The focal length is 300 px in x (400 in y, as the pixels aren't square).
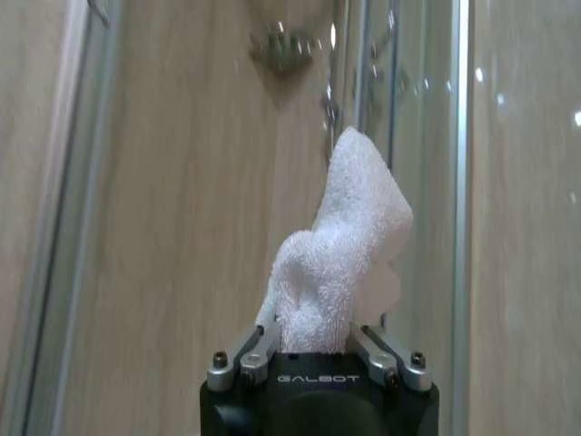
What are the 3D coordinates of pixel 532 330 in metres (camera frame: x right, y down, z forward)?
(0.547, 0.182, 0.664)

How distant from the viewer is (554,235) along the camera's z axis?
66.4 centimetres

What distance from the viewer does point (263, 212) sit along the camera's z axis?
132.9cm

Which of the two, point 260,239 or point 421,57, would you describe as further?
point 260,239

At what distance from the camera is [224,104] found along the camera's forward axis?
1.216 metres

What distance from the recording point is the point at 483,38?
827mm

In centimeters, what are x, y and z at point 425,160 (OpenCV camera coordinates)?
(41.4, -14.8, 91.5)

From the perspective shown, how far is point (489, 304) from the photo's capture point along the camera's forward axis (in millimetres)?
727

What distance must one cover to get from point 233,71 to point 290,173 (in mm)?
402

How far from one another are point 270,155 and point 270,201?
159mm

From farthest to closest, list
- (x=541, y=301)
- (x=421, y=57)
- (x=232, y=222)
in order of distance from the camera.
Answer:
(x=232, y=222)
(x=421, y=57)
(x=541, y=301)

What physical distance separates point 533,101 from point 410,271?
0.446 meters

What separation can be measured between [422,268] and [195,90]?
36.70 inches

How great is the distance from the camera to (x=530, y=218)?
0.697 m

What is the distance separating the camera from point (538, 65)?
730 mm

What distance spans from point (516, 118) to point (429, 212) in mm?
274

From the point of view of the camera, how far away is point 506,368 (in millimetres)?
688

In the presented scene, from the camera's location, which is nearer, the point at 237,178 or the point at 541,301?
the point at 541,301

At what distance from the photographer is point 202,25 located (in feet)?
3.770

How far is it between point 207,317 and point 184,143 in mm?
502

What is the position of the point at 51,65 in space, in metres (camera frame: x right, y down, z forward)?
(-0.692, -0.339, 0.840)

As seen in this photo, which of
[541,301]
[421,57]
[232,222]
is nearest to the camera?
[541,301]

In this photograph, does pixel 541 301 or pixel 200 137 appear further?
pixel 200 137
